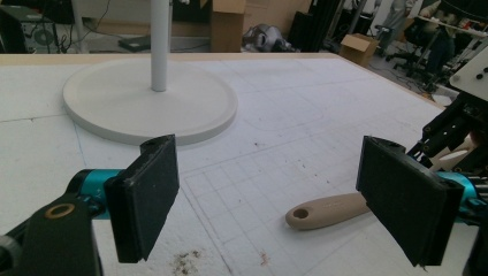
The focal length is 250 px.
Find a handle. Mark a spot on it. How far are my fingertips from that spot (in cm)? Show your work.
Where the fingertips would meet: pixel (265, 154), depth ~ 11.4 cm
Handle: pixel (322, 212), depth ~ 21.1 cm
Forward = object depth - fingertip depth = 21.1 - 11.4 = 9.7 cm
Right of the fingertips ~ 5.7 cm
Down from the fingertips ~ 5.6 cm
Straight-line distance = sqrt(forward**2 + right**2 + down**2) = sqrt(9.7**2 + 5.7**2 + 5.6**2) = 12.6 cm
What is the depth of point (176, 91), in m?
0.337
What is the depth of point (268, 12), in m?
3.009
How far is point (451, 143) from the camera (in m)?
0.266
